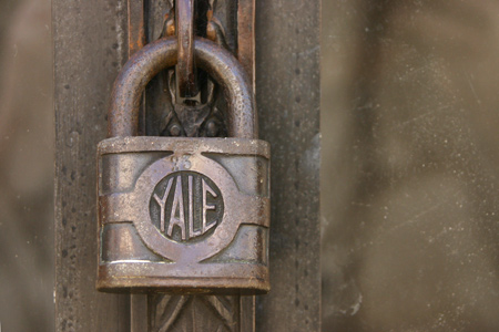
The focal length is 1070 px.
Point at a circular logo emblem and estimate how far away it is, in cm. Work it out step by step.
Pixel: (186, 206)
Opposite edges: (150, 203), (223, 209)
Span in the image = sqrt((223 - 150)^2 + (209 - 203)^2) = 73 px
True span: about 2.4 cm
Depth = focal length * true span / span in the image = 1070 * 2.4 / 73 = 35.2 cm
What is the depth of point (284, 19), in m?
0.39
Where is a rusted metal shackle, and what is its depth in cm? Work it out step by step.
Pixel: (169, 59)
Opposite edges: (113, 86), (250, 85)
Span in the image = sqrt((250 - 113)^2 + (86 - 85)^2) = 137 px
True span: about 4.5 cm
Depth = focal length * true span / span in the image = 1070 * 4.5 / 137 = 35.1 cm
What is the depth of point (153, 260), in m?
0.34
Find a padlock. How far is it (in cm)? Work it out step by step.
Pixel: (183, 189)
Opposite edges: (174, 39), (185, 291)
Span in the image = sqrt((185 - 174)^2 + (291 - 39)^2) = 252 px
True span: about 8.2 cm
Depth = focal length * true span / span in the image = 1070 * 8.2 / 252 = 34.8 cm
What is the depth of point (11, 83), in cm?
43.0
